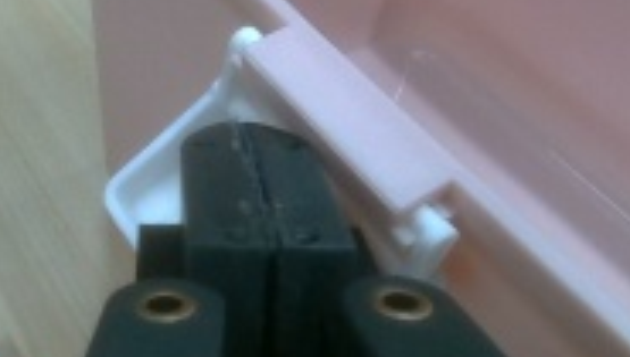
The depth at the point at <49, 107> is 25.0 centimeters.
Measured from the camera, the closer of the point at <131, 198> and the point at <83, 273> is the point at <131, 198>.
The estimated depth of the point at <406, 164> from the camera is 9.2 centimeters.
As far as I can tell, the point at <5, 62> is 26.0 centimeters from the camera.
The distance separating the point at <131, 198> and the point at <49, 107> is roughly 17.2 centimeters.
